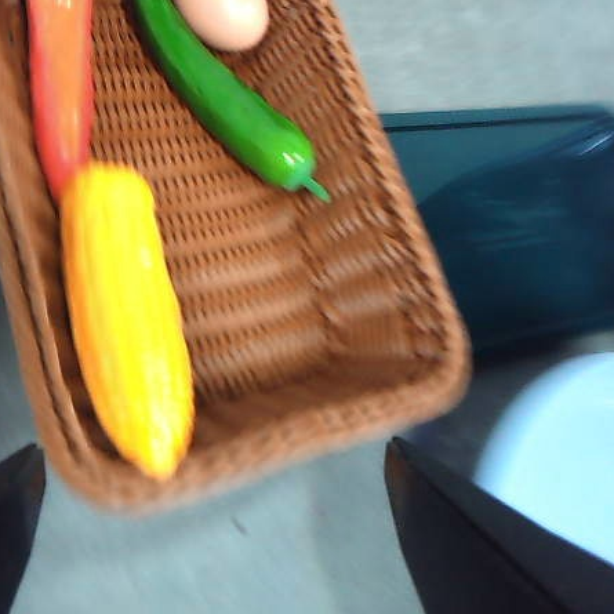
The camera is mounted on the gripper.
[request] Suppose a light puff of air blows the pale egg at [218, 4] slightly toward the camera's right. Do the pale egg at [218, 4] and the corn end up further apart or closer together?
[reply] further apart
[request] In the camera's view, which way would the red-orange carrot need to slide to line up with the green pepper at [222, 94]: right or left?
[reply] right
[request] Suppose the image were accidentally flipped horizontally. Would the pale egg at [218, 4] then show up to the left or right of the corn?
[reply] left
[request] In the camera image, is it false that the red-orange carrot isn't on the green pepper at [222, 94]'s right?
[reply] no
